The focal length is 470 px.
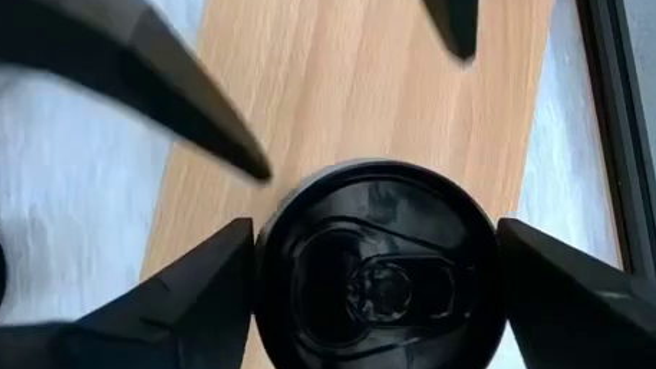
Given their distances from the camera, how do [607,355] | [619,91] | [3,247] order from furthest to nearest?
[619,91] > [3,247] > [607,355]

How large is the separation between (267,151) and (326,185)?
0.154 metres

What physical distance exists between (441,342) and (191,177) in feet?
0.580

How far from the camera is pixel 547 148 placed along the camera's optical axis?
1.046ft

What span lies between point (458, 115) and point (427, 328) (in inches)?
7.32

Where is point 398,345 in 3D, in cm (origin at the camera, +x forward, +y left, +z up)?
(9.7, -1.5, -3.3)

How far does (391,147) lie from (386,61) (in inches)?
1.90

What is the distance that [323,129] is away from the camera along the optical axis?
0.252 m

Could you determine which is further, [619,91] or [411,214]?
[619,91]

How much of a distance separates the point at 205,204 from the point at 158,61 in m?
0.152

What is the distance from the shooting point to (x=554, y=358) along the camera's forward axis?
0.082 metres

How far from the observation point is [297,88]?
25.1cm

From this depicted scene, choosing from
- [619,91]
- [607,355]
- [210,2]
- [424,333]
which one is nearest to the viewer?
[607,355]

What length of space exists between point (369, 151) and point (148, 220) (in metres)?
0.141

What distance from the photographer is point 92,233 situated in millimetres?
281

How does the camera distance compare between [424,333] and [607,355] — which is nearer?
[607,355]

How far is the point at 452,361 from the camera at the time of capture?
3.86 inches

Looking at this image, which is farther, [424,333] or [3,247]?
[3,247]

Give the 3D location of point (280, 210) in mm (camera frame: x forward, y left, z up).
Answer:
(99, 10, -5)

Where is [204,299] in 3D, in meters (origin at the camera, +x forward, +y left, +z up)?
(0.072, 0.019, -0.018)

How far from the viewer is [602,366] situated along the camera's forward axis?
0.069 m

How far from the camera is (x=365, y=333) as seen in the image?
0.097 m

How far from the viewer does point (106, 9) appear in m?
0.091
